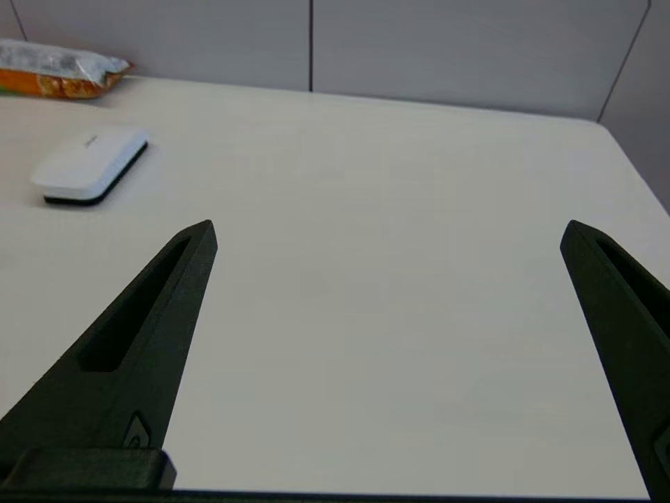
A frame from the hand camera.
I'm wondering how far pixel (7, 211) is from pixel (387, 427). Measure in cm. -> 42.3
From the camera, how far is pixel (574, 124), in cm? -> 67.0
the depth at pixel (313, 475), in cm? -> 26.3
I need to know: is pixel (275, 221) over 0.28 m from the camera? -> Yep.
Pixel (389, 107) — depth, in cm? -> 67.4
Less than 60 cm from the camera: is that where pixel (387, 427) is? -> Yep.
